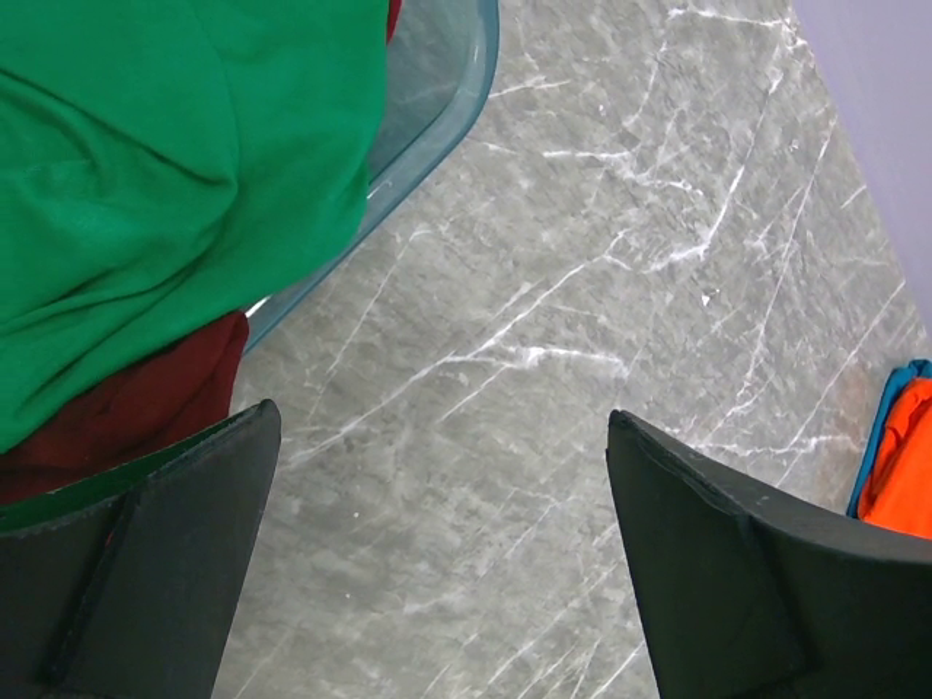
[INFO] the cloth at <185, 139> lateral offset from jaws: 3.2 in left
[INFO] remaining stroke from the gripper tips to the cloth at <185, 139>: 3.2 in
